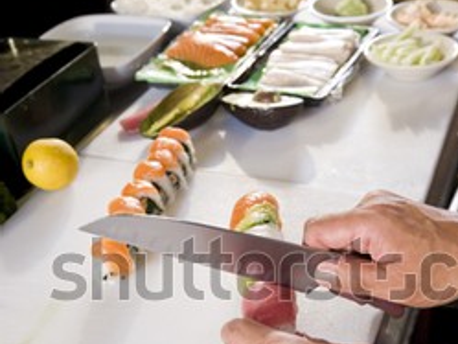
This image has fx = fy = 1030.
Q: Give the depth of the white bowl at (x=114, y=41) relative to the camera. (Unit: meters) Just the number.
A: 1.46
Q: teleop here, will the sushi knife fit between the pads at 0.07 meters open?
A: Yes.
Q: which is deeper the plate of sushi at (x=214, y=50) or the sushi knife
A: plate of sushi
